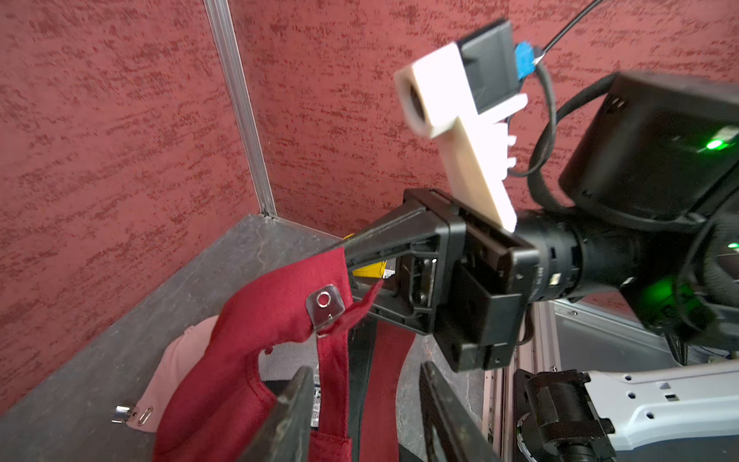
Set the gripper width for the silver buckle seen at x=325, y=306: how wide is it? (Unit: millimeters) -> 17
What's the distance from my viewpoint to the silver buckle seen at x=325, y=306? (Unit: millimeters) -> 123
